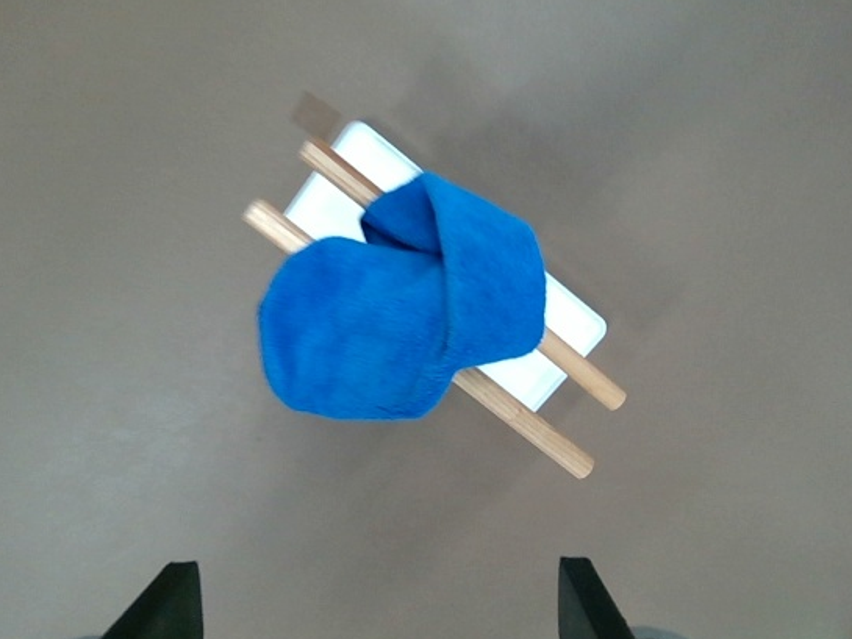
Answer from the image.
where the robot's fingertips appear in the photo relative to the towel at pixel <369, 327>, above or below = below
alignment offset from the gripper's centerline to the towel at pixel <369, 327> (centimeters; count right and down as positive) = -1.4, -5.8
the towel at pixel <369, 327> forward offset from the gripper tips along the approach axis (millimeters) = 134
